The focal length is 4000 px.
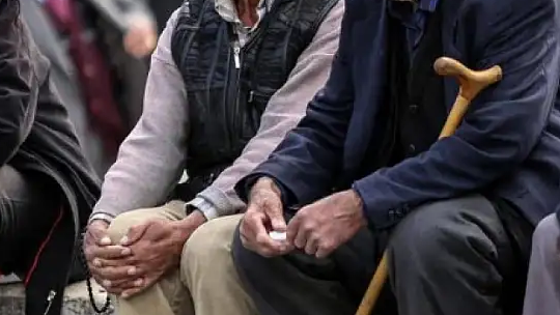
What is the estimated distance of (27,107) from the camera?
10.8 m

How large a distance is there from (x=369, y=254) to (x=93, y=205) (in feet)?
7.21

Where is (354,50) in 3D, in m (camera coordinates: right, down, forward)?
(0.18, -0.26, 9.60)

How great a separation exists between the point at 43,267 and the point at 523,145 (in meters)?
2.44

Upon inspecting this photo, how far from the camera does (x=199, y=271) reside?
951 cm

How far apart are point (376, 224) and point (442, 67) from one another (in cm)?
43

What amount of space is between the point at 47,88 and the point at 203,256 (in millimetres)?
1943

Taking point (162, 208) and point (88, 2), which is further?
point (88, 2)

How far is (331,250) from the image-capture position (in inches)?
358

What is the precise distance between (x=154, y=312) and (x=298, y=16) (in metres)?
0.90

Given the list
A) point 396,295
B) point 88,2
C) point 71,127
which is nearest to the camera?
point 396,295

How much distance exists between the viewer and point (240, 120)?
10.3 m

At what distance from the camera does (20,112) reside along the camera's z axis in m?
10.8

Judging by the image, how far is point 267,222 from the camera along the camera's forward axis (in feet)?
30.7

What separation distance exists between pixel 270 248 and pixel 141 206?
132cm

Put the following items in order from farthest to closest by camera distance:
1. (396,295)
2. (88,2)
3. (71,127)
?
(88,2)
(71,127)
(396,295)

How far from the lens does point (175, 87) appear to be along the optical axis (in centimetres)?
1049

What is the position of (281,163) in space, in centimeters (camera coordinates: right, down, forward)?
(0, 1, 966)

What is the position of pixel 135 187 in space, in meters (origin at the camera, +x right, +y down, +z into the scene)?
(-0.38, 0.08, 10.39)

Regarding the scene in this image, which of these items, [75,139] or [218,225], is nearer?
[218,225]

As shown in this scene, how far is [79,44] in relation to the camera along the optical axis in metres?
14.4

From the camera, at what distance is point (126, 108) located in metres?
14.8
